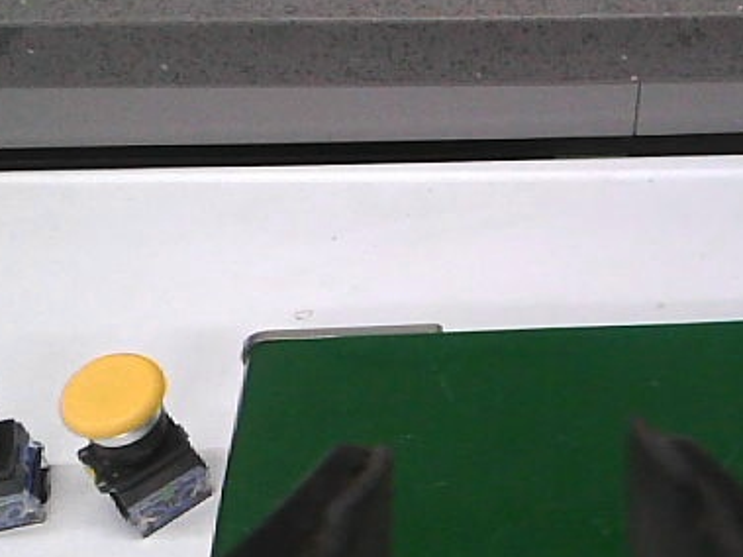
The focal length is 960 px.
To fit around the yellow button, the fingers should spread 3.7 centimetres.
